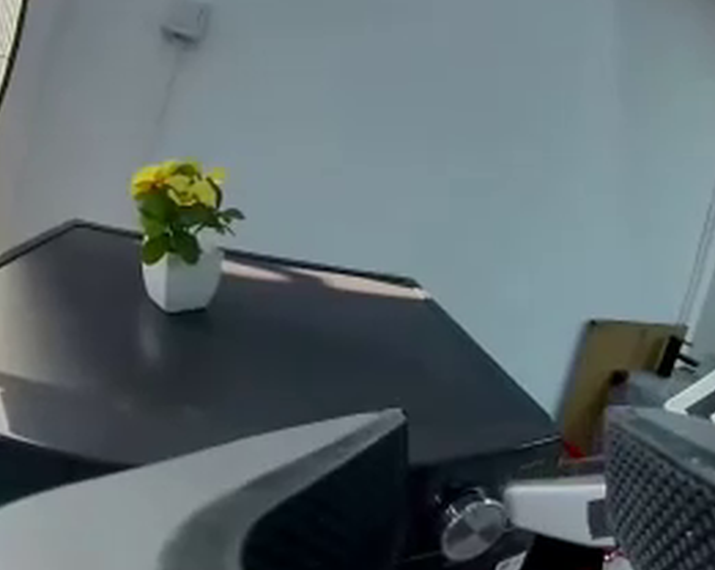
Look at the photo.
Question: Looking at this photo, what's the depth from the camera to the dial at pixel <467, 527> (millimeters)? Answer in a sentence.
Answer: Relative to the camera, the dial at pixel <467, 527> sits at a depth of 311 mm.

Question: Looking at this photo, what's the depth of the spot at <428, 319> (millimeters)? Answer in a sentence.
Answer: Relative to the camera, the spot at <428, 319> sits at a depth of 603 mm.

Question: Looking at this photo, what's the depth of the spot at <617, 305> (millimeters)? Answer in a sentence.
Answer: Relative to the camera, the spot at <617, 305> sits at a depth of 1309 mm.

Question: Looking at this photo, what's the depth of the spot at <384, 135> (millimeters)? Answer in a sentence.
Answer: Relative to the camera, the spot at <384, 135> sits at a depth of 960 mm.

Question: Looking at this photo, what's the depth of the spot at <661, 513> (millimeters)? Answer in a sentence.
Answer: Relative to the camera, the spot at <661, 513> sits at a depth of 64 mm.

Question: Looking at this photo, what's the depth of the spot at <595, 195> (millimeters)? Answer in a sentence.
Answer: Relative to the camera, the spot at <595, 195> sits at a depth of 1128 mm.

